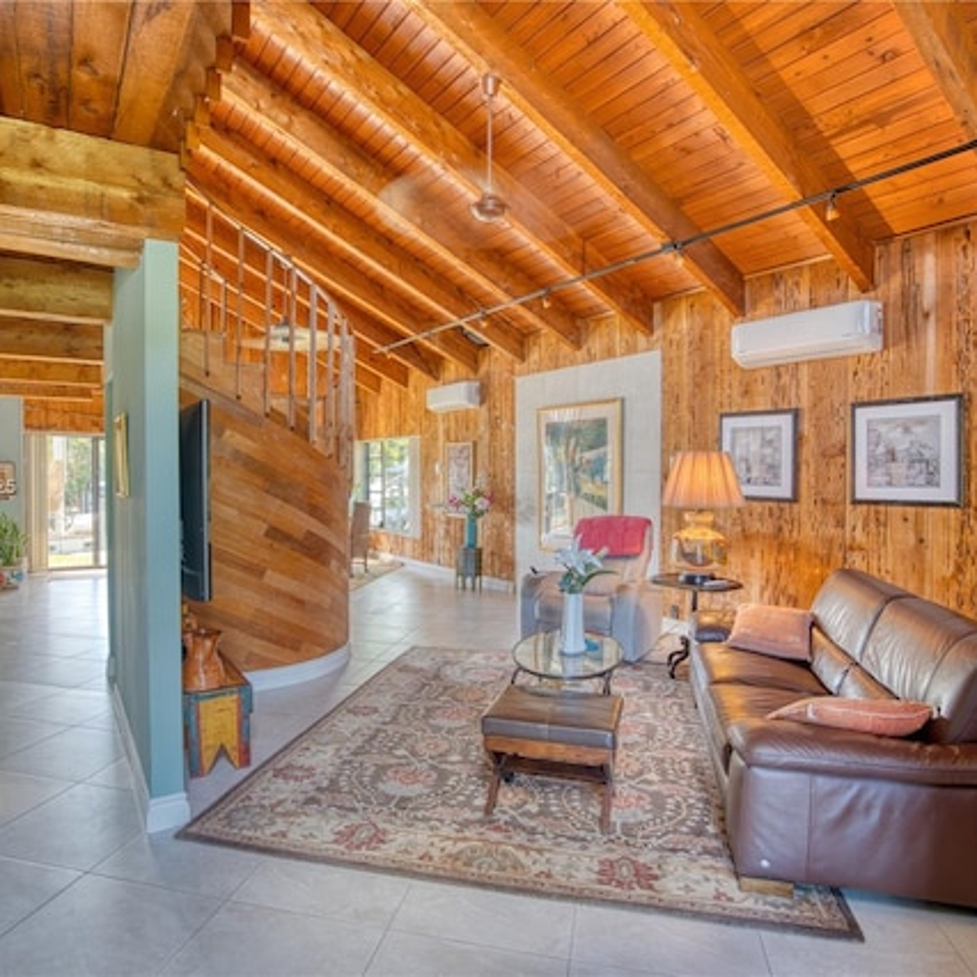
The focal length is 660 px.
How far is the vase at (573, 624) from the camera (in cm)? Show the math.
Edges: (570, 592), (574, 656)
True span ≈ 33.0 cm
Span in the image = √((574 − 570)² + (656 − 592)²) = 64 px
Distance from the camera = focal length × true span ÷ span in the image = 660 × 33.0 ÷ 64 = 340.3 cm
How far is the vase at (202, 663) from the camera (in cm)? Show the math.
Edges: (204, 627), (204, 691)
True span ≈ 30.9 cm
Span in the image = 691 − 627 = 64 px
Distance from the camera = focal length × true span ÷ span in the image = 660 × 30.9 ÷ 64 = 318.7 cm
